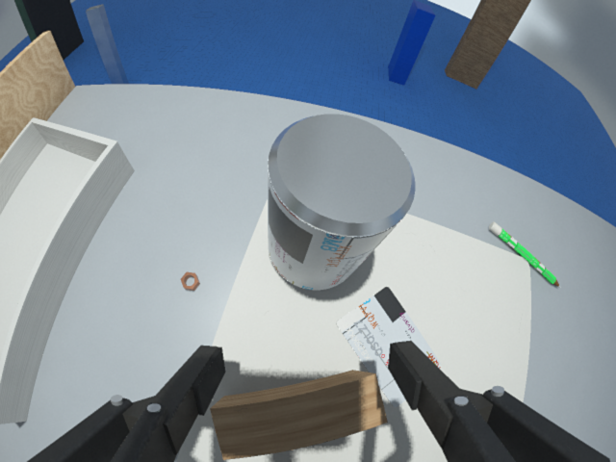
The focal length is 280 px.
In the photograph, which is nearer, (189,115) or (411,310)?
(411,310)

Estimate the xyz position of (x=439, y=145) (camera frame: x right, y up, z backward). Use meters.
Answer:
(0.162, 0.105, -0.306)

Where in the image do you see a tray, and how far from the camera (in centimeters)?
[25,229], 18.9 centimeters

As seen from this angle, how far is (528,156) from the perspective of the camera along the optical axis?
1461 mm

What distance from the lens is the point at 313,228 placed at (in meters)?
0.116

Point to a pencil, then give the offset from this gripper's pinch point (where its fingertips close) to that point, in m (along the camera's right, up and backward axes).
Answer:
[523, 252], offset (0.243, 0.037, -0.127)

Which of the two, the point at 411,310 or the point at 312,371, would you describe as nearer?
the point at 312,371

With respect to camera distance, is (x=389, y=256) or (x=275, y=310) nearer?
(x=275, y=310)

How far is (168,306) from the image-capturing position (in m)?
0.192

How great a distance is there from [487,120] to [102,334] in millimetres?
2117

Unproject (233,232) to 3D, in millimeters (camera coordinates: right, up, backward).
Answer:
(-62, -1, -225)

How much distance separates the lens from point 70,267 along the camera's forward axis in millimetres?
181

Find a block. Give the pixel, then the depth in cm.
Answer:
(297, 415), 12.9 cm

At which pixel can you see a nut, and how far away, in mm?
(187, 277), 201 mm

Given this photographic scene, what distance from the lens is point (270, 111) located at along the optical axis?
29.1 cm

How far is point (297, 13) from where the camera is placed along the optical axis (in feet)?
6.030

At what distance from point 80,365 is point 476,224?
403 millimetres

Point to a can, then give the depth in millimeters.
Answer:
(333, 197), 117 millimeters

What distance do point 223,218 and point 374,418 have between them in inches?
7.41

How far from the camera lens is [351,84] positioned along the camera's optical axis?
143.2 cm

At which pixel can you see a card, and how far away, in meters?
(376, 335), 0.200 meters

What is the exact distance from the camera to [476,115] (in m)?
1.529

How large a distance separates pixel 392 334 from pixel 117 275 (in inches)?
9.07
